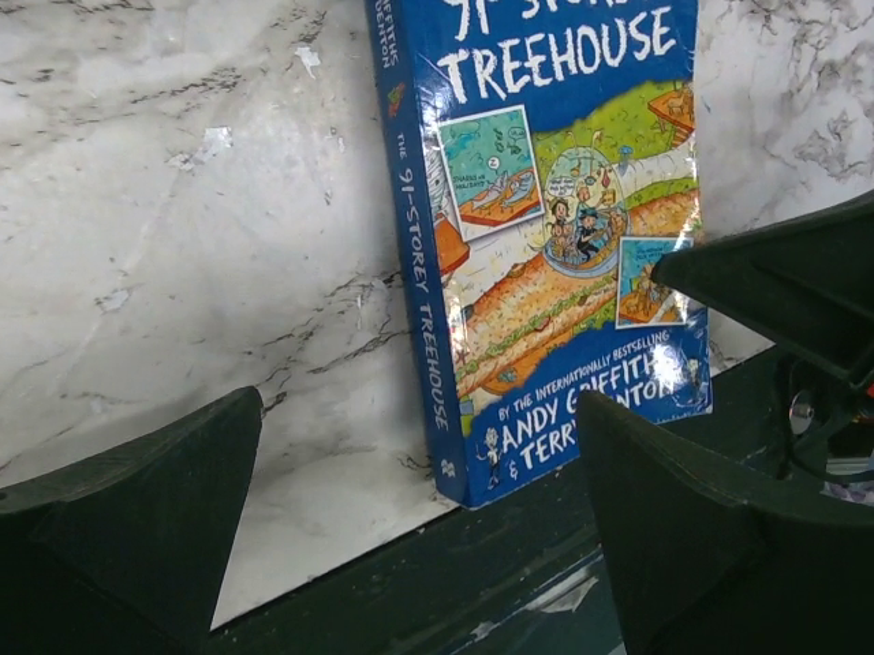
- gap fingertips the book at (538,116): 11 cm.
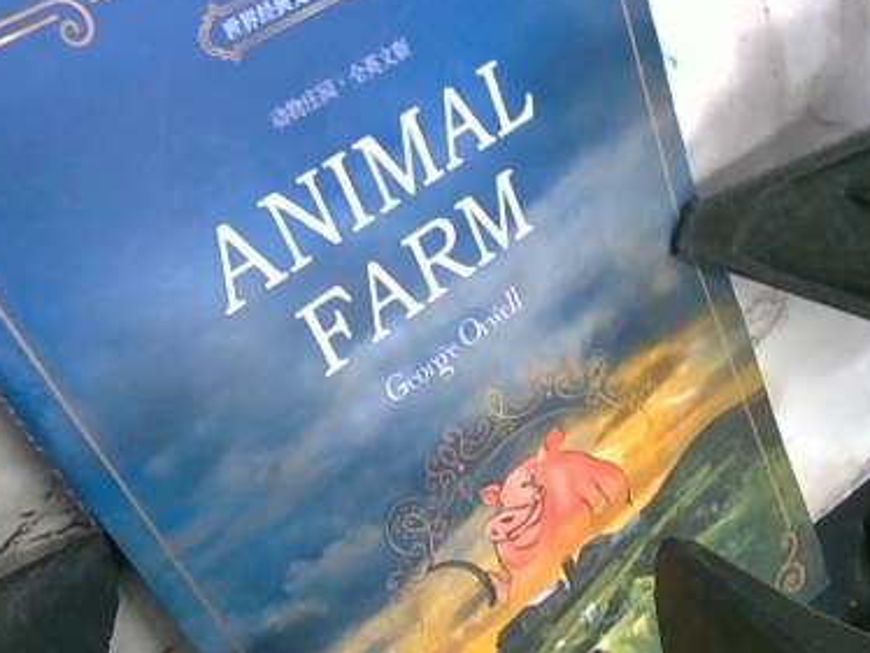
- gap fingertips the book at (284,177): 6 cm.
